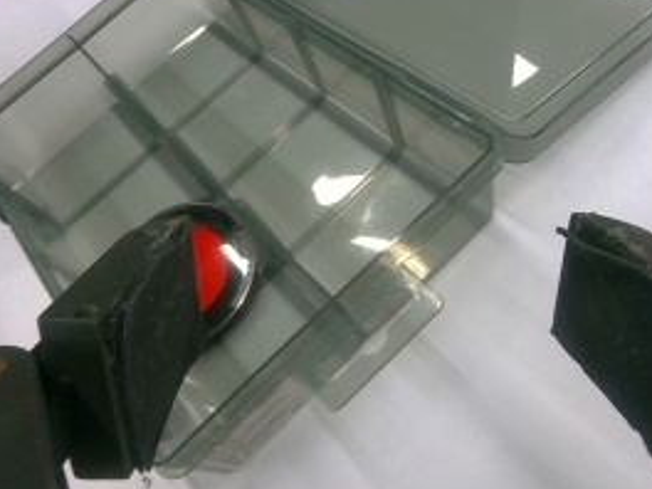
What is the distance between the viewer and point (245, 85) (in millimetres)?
256

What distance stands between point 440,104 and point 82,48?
0.580ft

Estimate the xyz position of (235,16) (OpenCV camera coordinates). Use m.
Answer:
(-0.044, -0.111, 0.266)

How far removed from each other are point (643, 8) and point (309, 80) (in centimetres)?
13.7

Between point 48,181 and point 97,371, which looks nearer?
point 97,371

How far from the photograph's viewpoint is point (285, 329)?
0.621 ft

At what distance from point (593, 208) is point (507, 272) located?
0.04m

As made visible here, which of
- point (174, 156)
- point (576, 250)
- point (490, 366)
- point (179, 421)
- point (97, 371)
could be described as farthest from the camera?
point (174, 156)

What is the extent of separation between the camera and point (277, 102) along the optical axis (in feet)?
0.80

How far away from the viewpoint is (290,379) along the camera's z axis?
15.0 centimetres

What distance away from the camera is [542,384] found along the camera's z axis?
15.7 centimetres

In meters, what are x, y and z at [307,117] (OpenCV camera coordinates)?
(-0.008, -0.055, 0.234)

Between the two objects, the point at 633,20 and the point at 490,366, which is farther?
the point at 633,20

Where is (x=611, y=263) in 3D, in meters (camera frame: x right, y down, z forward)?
(0.045, 0.003, 0.084)

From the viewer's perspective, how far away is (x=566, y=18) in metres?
0.22

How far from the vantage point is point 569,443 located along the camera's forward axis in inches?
5.78

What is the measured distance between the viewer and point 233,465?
167 mm

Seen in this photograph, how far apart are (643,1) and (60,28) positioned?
31.5cm

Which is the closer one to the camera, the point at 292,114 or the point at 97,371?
the point at 97,371

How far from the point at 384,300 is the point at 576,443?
68mm

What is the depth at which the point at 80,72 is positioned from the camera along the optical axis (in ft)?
0.85

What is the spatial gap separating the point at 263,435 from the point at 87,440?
0.343ft

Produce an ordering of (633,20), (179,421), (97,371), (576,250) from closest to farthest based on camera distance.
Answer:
(97,371)
(576,250)
(179,421)
(633,20)
